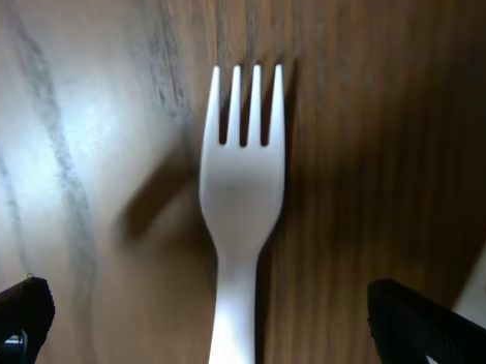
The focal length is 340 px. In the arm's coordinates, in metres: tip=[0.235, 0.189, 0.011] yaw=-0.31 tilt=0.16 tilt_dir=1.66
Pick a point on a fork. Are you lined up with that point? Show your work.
Fork: pixel (240, 200)
Spot straight below the gripper: (205, 251)
Offset right in the image ≈ 0.011 m
Offset up in the image ≈ 0.020 m
Image right, in the arm's axes = (cos(yaw), sin(yaw)) = (cos(-0.31), sin(-0.31)) = (0.952, -0.305)
Image up, in the arm's axes = (-sin(yaw), cos(yaw)) = (0.305, 0.952)
Move = offset right × image right + offset up × image up = 0.011 × (0.952, -0.305) + 0.020 × (0.305, 0.952) = (0.017, 0.016) m
New position = tip + move = (0.235, 0.189) + (0.017, 0.016) = (0.252, 0.205) m
Length of the move = √(0.017² + 0.016²) = 0.023 m
Lined up (within 0.02 m)? 0.023 ≥ 0.02, so no
